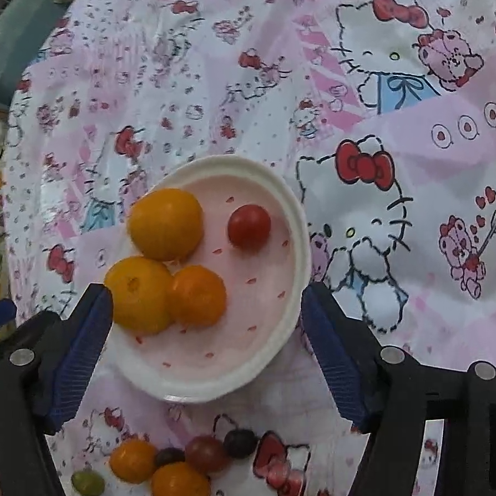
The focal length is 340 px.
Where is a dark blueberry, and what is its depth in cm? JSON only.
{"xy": [240, 441], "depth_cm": 18.6}
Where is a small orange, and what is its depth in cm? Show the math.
Location: (166, 218)
Endpoints: (127, 224), (202, 224)
Span in pixels = 202 - 127 = 75 px
Real span ≈ 6.4 cm
Distance from the camera = focal length · real span / span in pixels = 340 · 6.4 / 75 = 29.0 cm
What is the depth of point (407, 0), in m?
0.227
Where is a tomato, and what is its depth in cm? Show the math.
Location: (249, 223)
Endpoints: (241, 249), (256, 205)
Span in pixels = √((256 - 241)² + (249 - 205)²) = 46 px
Real span ≈ 3.4 cm
Distance from the camera = focal length · real span / span in pixels = 340 · 3.4 / 46 = 25.1 cm
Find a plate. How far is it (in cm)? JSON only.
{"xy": [178, 364], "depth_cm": 24.5}
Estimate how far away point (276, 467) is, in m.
0.171
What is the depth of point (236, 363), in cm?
21.4
